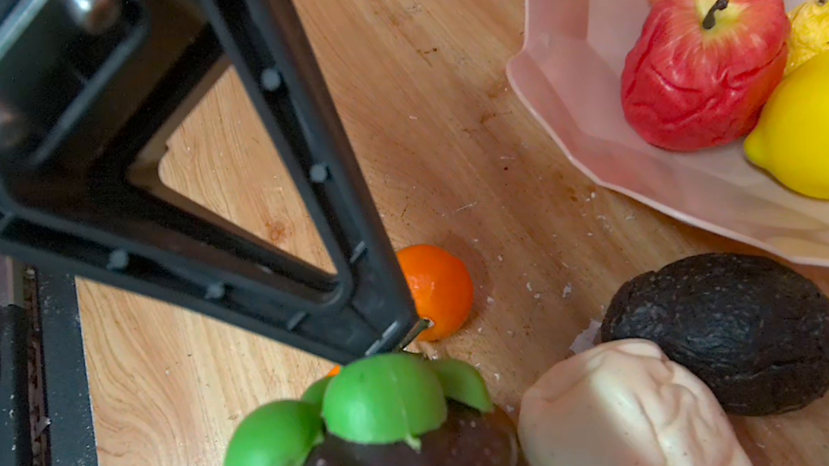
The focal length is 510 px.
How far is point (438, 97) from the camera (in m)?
0.334
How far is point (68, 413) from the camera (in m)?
0.269
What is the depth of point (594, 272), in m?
0.257
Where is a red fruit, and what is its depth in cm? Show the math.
Pixel: (710, 54)
Edges: (642, 30), (768, 95)
Apparent span = √((768 − 642)² + (95 − 30)²) = 142 px
Physical span ≈ 6.2 cm
Distance = focal length × physical span / apparent span = 510 × 6.2 / 142 = 22.3 cm
